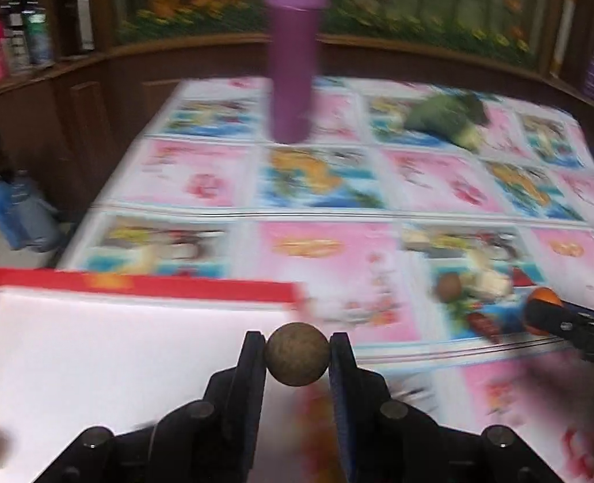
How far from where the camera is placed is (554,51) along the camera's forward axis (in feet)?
3.451

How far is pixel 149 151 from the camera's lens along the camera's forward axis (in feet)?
1.313

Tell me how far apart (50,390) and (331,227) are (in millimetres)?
265

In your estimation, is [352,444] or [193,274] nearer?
[352,444]

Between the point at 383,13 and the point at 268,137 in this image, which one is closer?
the point at 268,137

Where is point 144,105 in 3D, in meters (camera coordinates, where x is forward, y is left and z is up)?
(1.273, 0.617, 0.557)

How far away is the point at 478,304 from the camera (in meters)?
0.259

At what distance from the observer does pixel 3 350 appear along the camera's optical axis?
0.610 feet

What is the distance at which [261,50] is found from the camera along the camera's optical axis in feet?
3.745

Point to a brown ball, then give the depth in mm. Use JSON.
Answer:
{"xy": [297, 354], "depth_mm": 110}

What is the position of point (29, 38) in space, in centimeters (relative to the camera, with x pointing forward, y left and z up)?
(104.8, 119.7, 91.9)

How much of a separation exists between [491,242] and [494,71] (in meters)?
1.209

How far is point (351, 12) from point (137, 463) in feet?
4.652

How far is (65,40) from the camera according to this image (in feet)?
3.495

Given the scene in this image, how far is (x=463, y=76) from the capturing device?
3.814 feet

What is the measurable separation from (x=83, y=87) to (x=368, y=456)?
150.6 cm

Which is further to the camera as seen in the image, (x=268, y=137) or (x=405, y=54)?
(x=405, y=54)

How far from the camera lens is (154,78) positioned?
1195 mm
